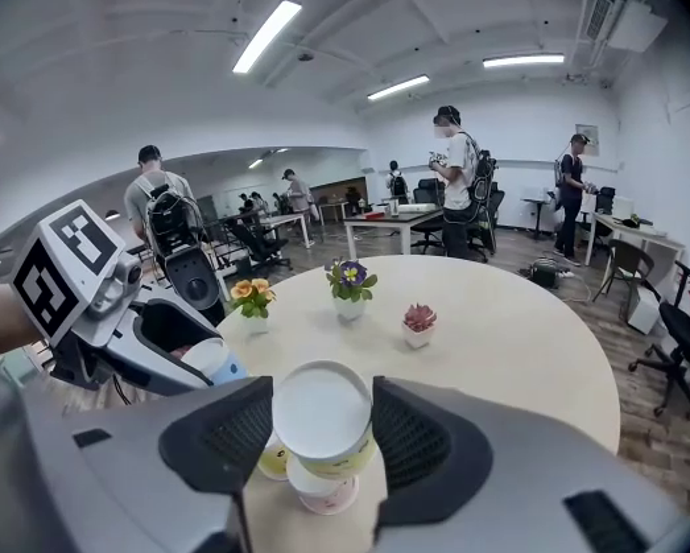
Between the pale yellow cup at (272, 458) and the yellow-green cup at (322, 420), the distance is 134 mm.
Depth comparison of pixel (393, 349) and the yellow-green cup at (322, 420): the farther is pixel (393, 349).
The pale yellow cup at (272, 458) appears at a camera distance of 153 mm.
Of the two, pixel (393, 462) and pixel (359, 317), the one nearest the camera is pixel (393, 462).
